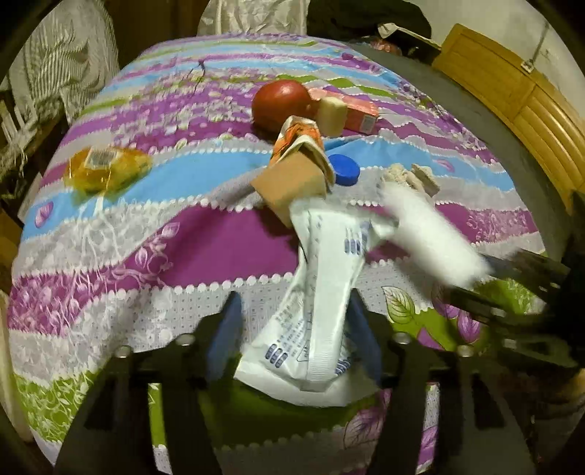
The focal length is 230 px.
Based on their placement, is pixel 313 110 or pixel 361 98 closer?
pixel 313 110

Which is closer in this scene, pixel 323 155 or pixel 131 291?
pixel 131 291

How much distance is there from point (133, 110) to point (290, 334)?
0.411 meters

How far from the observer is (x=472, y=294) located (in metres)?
0.122

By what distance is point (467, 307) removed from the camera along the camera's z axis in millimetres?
124

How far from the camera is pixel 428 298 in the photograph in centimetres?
16.1

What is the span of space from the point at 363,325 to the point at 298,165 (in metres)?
0.122

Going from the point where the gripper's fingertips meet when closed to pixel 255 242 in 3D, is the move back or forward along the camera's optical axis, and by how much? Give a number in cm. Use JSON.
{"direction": "forward", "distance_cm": 3.3}

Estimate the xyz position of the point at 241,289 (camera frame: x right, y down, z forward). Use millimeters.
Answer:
(-35, 31, 143)

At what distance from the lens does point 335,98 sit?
0.252m

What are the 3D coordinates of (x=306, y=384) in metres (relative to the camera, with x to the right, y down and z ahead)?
(0.006, 0.071, 0.096)

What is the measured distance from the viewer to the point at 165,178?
0.608 ft

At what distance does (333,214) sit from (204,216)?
92 mm

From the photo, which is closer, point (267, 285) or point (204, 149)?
point (267, 285)

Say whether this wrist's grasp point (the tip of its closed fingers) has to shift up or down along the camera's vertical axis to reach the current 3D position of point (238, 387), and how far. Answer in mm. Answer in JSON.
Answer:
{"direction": "down", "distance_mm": 51}

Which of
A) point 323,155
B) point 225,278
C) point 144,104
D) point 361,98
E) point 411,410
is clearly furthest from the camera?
point 361,98

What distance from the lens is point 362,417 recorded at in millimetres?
108

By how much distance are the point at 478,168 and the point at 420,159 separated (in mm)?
213

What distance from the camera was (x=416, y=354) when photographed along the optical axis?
0.064 metres

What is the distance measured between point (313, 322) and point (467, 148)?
545 mm

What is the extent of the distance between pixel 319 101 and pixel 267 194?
18.7 centimetres

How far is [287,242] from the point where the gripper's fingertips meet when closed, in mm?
52

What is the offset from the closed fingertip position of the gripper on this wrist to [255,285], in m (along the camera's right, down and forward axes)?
(-0.026, -0.006, 0.016)

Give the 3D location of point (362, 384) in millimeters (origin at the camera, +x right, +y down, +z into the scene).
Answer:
(35, 75, 98)

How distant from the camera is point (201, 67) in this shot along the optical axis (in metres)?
0.364

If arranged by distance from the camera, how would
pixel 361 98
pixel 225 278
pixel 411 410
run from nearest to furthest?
pixel 411 410 → pixel 225 278 → pixel 361 98

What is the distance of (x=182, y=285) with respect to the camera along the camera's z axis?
0.447ft
